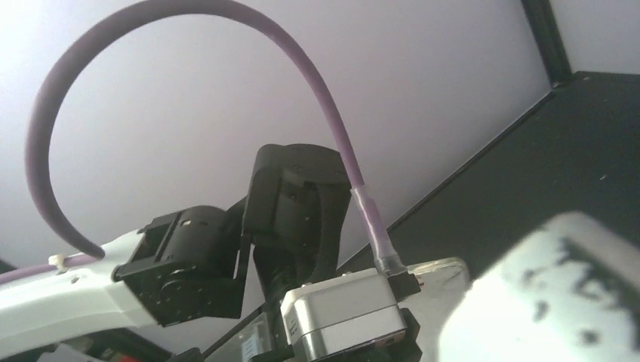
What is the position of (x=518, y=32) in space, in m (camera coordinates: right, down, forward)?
(0.382, -0.283, 0.610)

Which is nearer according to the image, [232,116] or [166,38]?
[166,38]

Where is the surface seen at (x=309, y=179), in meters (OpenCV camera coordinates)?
(-0.004, -0.002, 0.196)

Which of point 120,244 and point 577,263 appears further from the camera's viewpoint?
point 577,263

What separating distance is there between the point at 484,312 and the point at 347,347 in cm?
37.1

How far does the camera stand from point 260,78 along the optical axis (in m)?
0.54

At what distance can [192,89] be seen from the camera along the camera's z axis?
1.698 feet

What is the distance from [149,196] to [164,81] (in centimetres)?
20.0

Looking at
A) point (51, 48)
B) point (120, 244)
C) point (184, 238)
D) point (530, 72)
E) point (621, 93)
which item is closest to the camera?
point (184, 238)

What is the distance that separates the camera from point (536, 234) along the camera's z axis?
1.452 feet

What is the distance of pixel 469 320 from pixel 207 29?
55.0 centimetres

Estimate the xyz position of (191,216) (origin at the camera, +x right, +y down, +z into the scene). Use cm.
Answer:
(-9.5, 2.6, 24.8)

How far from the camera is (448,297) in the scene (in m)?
0.46

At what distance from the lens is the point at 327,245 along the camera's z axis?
20.8 centimetres

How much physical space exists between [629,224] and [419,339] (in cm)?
28.9

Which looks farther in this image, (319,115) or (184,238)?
(319,115)

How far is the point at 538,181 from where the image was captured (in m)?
0.50

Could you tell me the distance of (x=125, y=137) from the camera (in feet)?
1.71

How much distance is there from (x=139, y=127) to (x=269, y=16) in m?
0.27

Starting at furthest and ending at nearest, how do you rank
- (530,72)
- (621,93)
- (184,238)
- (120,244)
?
(530,72) > (621,93) > (120,244) > (184,238)

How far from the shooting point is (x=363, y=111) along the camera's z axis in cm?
59.9

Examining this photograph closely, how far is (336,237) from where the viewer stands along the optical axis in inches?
8.29

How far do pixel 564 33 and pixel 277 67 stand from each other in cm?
53.8
